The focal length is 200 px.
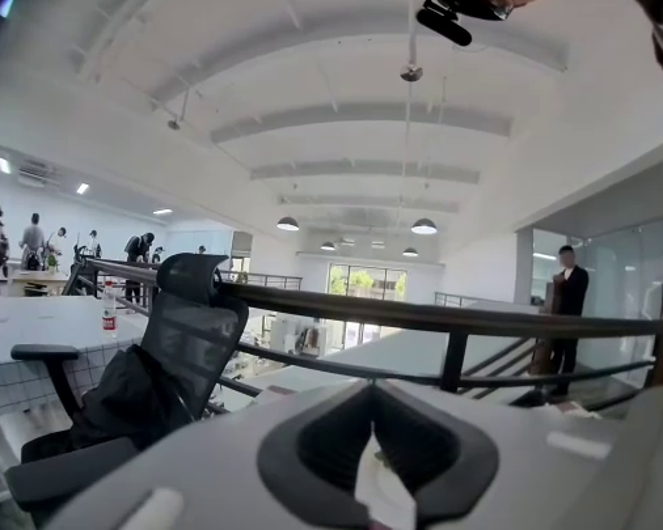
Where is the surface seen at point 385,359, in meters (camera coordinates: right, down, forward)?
(0.517, 0.932, 1.765)

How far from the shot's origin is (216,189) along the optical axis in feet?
13.347

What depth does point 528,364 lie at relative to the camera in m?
1.448

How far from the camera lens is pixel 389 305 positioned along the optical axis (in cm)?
52.9

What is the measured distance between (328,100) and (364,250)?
3900 millimetres

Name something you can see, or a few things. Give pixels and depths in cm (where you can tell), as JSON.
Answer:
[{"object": "chair", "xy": [159, 353]}, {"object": "dark railing", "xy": [467, 319], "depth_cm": 45.7}]

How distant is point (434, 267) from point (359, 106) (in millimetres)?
4250

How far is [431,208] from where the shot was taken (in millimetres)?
4501

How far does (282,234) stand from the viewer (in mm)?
5948

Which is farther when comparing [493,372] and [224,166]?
[224,166]

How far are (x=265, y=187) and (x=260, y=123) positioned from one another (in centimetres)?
201.0

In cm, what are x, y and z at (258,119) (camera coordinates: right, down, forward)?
(-134.1, -254.4, 309.6)

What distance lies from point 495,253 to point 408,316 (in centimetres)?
375.1

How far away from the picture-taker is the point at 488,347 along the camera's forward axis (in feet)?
5.241

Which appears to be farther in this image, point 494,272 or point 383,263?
point 383,263

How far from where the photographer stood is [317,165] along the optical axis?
170.00 inches

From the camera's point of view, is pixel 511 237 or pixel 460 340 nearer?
pixel 460 340

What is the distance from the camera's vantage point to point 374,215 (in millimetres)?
5463
